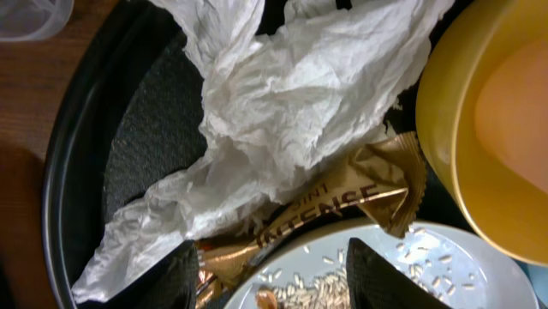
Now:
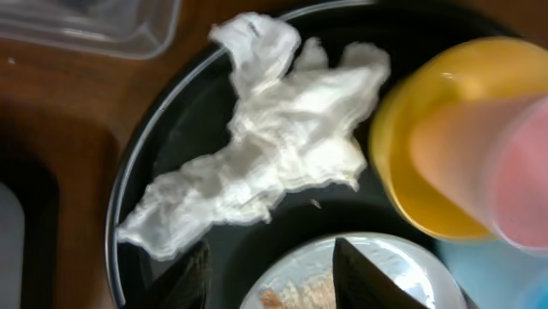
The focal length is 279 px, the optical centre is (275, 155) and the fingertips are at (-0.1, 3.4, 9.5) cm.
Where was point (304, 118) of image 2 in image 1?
[311, 98]
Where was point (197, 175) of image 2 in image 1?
[168, 200]
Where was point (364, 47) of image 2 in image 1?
out of view
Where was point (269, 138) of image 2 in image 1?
[257, 142]
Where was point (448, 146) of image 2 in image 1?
out of view
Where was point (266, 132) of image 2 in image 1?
[251, 134]
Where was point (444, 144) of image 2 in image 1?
out of view
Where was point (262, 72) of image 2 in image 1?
[227, 34]
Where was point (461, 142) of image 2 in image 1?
out of view
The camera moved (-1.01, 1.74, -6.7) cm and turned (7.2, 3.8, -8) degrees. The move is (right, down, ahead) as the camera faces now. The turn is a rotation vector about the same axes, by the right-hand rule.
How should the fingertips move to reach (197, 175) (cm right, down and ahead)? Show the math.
In image 1: (168, 200)
Lens distortion: small
With the camera's turn undone = (168, 200) rotated by (-7.2, -3.8, 8) degrees = (135, 221)
Parallax in x = 135 − 197 = -62 px
Pixels from centre = 135 − 275 = -140 px
Depth = (focal length × move right − pixels from centre × move ahead) ÷ parallax = (279 × (-1.01) − (-140) × (-6.7)) ÷ (-62) = (-281.79 − 938) ÷ (-62) = -1219.79 ÷ (-62) = 19.7 cm
Right of the camera = (x − centre x) × depth ÷ focal length = (197 − 275) × 19.7 ÷ 279 = -5.5 cm
Down from the camera = (y − centre y) × depth ÷ focal length = (175 − 155) × 19.7 ÷ 279 = 1.4 cm
From the fingertips = (right, down, depth) − fingertips = (-5.5, 1.4, 19.7) − (-0.1, 3.4, 9.5) = (-5.4, -2.0, 10.2) cm
Between the fingers? no
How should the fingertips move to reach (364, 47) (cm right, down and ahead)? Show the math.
In image 1: out of view, so can't triangulate
Depth ≈ 17.1 cm
Right of the camera = (x − centre x) × depth ÷ focal length = (364 − 275) × 17.1 ÷ 279 = 5.5 cm
Down from the camera = (y − centre y) × depth ÷ focal length = (47 − 155) × 17.1 ÷ 279 = -6.6 cm
From the fingertips = (right, down, depth) − fingertips = (5.5, -6.6, 17.1) − (-0.1, 3.4, 9.5) = (5.6, -10.0, 7.6) cm
Between the fingers? no
